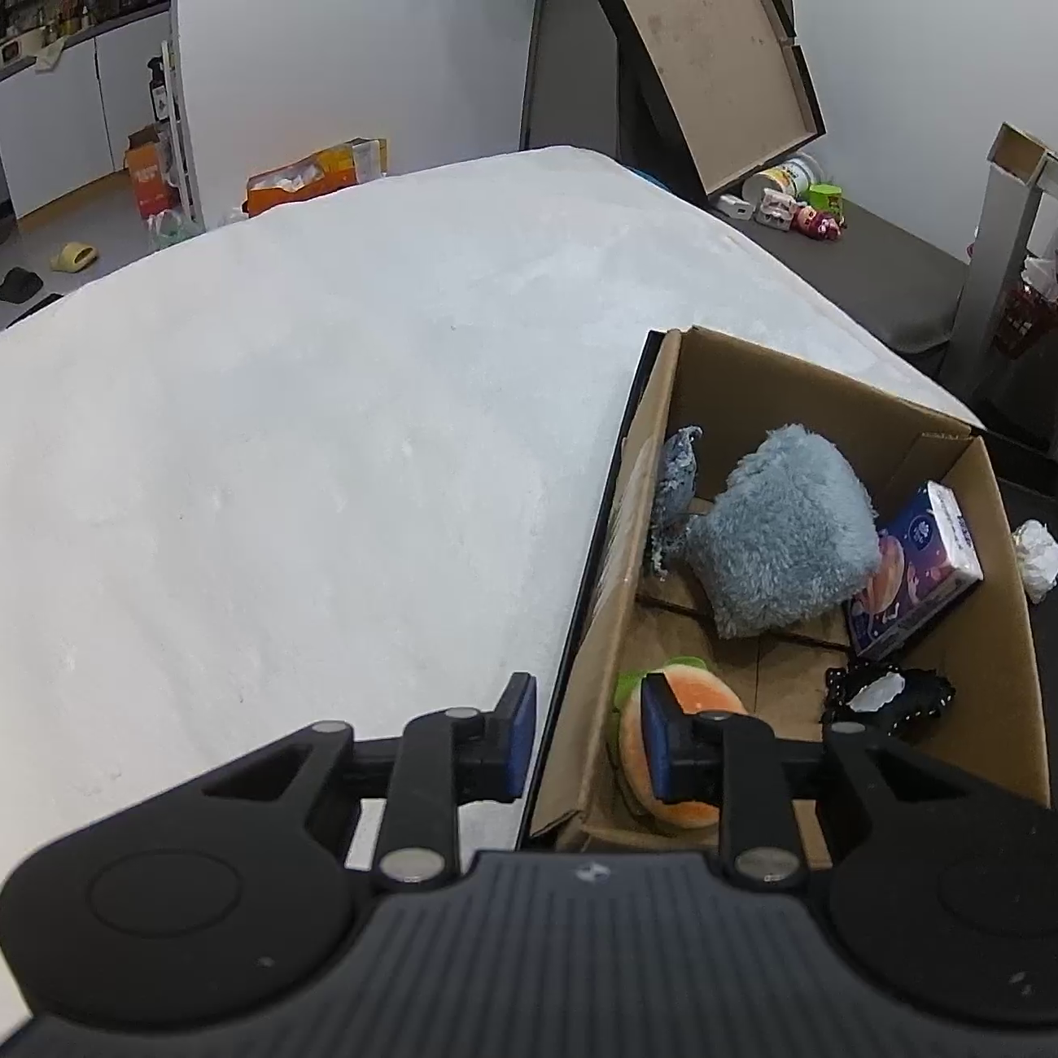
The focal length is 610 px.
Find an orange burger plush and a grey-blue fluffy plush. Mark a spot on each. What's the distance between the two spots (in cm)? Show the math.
Orange burger plush: at (704, 692), depth ≈ 18.8 cm
Grey-blue fluffy plush: at (785, 538), depth ≈ 19.6 cm
Difference across the image ≈ 5.7 cm
Depth difference = 19.6 - 18.8 = 0.8 cm
Total distance = √(difference across the image² + depth difference²) = √(5.7² + 0.8²) = 5.8 cm
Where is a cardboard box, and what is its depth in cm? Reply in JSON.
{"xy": [997, 619], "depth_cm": 18.0}
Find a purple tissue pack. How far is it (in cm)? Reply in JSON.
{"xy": [915, 570], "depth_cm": 21.0}
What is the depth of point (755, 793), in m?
0.075
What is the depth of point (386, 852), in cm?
6.1
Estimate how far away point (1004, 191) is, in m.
0.305
